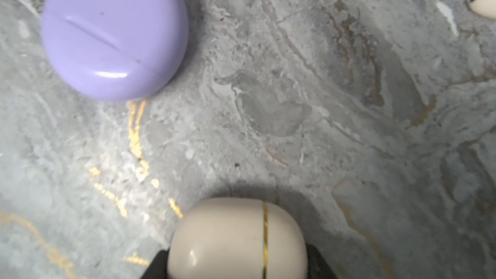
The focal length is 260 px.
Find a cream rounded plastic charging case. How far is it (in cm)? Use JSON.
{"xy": [230, 239], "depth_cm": 7.6}
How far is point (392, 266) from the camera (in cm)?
9.7
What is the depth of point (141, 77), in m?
0.085
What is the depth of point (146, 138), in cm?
10.2
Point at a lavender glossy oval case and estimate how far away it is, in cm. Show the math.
Position in the image: (114, 25)
Opposite edges: (41, 25), (188, 25)
Size in the image = 188 - 41 = 147 px
Physical size ≈ 4.7 cm
Depth = focal length * physical size / size in the image = 260 * 4.7 / 147 = 8.3 cm
